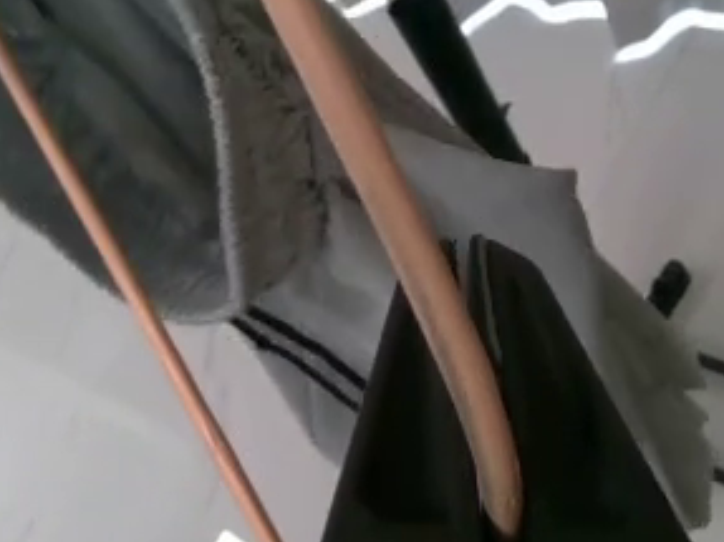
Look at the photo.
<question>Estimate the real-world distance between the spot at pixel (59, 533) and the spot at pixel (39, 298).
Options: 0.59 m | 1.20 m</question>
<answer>0.59 m</answer>
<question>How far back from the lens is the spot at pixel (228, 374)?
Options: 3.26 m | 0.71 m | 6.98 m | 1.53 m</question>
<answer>1.53 m</answer>
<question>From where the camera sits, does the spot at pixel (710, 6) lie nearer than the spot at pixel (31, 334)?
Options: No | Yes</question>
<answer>Yes</answer>
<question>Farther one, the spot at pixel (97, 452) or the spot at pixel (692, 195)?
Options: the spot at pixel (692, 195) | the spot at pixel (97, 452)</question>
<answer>the spot at pixel (97, 452)</answer>
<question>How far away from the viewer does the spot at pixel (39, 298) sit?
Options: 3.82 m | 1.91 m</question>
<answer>1.91 m</answer>
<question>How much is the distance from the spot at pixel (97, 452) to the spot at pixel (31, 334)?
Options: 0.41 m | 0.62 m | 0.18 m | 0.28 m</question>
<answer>0.41 m</answer>
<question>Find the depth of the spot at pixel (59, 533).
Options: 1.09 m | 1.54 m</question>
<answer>1.54 m</answer>
